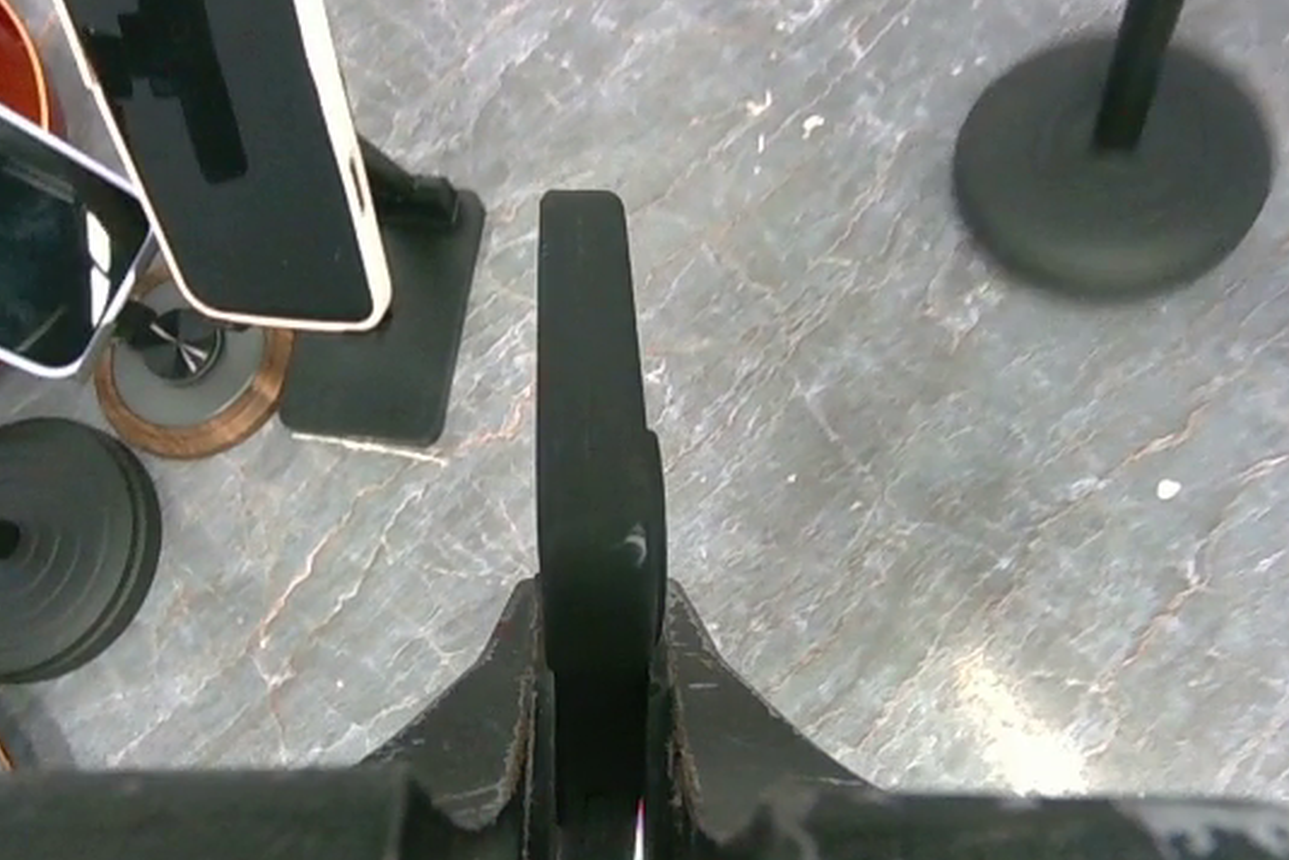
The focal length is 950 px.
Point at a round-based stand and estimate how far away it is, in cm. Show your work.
Position in the image: (1080, 218)
Endpoints: (958, 150), (1269, 189)
Size in pixels = sqrt((1269 - 958)**2 + (189 - 150)**2) = 313 px
Physical size ~ 11.3 cm
Distance = focal length * physical size / size in pixels = 950 * 11.3 / 313 = 34.3 cm
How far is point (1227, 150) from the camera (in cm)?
34.9
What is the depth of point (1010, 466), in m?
0.354
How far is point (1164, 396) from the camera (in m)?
0.352
